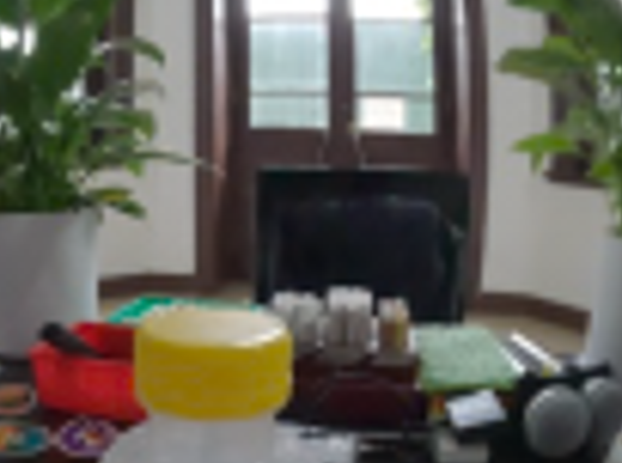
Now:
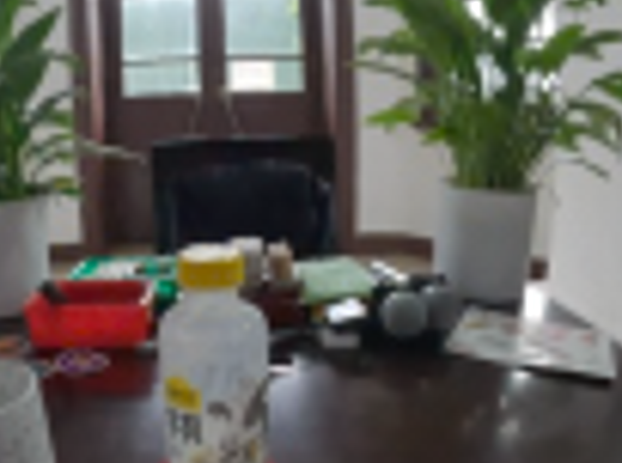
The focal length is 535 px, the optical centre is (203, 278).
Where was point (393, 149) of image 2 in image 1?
[523, 203]
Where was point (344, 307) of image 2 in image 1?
[473, 404]
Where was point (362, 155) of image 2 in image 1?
[491, 207]
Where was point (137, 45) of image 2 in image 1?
[265, 75]
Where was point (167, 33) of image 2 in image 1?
[296, 64]
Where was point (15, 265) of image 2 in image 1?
[46, 292]
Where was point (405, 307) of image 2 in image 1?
[561, 412]
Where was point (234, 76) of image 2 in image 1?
[364, 113]
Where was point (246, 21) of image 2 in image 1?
[378, 56]
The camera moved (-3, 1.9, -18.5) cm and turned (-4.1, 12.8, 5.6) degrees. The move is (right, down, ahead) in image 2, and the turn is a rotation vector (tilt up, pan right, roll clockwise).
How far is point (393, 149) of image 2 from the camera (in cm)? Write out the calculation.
Match in image 1: (523, 203)
Lens distortion: too large to triangulate
Estimated depth ≈ 332.4 cm
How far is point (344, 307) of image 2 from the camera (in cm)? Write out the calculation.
Match in image 1: (473, 404)
Lens distortion: too large to triangulate
Estimated depth ≈ 59.7 cm
